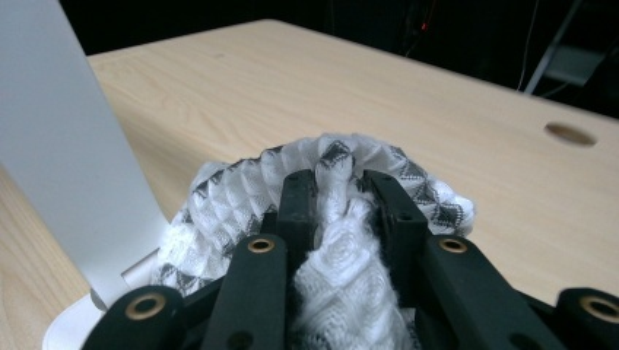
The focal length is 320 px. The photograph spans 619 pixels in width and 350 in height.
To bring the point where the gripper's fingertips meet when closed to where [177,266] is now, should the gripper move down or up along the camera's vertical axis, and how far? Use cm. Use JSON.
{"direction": "down", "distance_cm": 2.4}

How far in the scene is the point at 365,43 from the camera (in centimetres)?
171.1

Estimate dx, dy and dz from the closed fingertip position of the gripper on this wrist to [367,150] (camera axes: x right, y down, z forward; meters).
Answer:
(0.011, -0.015, -0.004)

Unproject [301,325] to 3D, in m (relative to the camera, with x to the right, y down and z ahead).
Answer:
(-0.002, 0.032, 0.066)

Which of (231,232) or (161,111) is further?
(161,111)

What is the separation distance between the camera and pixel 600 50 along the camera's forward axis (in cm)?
139.8

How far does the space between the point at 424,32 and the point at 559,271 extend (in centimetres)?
193.1

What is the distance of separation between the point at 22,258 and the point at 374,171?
210 millimetres

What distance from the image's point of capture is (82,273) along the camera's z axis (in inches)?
4.75

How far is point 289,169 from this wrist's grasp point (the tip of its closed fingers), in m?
0.018

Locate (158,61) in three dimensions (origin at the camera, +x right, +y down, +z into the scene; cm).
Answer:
(-20.6, -15.5, 43.2)

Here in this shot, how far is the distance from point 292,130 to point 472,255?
0.261 m

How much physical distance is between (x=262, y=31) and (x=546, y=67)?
1610 mm

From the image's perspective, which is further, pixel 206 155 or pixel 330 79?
pixel 330 79

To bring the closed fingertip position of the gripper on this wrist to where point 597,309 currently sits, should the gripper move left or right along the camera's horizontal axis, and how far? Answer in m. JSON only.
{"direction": "right", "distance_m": 0.041}

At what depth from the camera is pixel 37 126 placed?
0.339 ft

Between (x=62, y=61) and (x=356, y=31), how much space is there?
174.4cm

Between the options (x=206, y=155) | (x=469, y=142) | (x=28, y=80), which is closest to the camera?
(x=28, y=80)

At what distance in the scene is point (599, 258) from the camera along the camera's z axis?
21.5 cm

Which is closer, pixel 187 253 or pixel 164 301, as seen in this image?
pixel 164 301

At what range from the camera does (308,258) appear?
0.248ft

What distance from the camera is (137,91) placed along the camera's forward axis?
14.13 inches

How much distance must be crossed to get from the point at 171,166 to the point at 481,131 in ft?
1.025

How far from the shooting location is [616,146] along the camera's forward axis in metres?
0.340

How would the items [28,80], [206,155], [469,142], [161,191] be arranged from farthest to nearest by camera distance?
[469,142] → [206,155] → [161,191] → [28,80]

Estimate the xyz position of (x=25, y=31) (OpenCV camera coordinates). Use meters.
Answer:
(-0.087, -0.044, 0.097)

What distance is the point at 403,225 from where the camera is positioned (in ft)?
0.241
